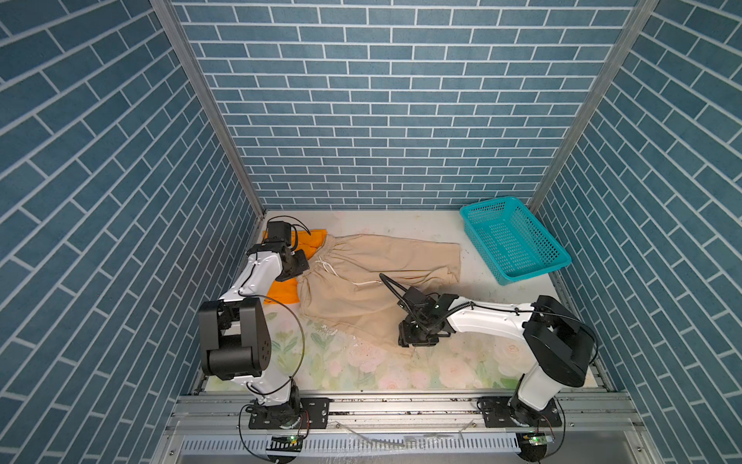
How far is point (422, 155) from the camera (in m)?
1.07
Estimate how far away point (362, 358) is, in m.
0.85
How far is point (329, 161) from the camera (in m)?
1.09
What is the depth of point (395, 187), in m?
1.20
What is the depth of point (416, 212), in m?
1.23
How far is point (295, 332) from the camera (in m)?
0.90
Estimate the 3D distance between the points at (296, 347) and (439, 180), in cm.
80.9
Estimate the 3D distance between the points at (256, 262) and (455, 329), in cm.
45.3
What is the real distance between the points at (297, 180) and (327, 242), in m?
0.29
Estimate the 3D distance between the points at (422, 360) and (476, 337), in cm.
18.8
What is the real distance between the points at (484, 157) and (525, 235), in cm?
34.4
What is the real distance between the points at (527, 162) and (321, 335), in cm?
98.2
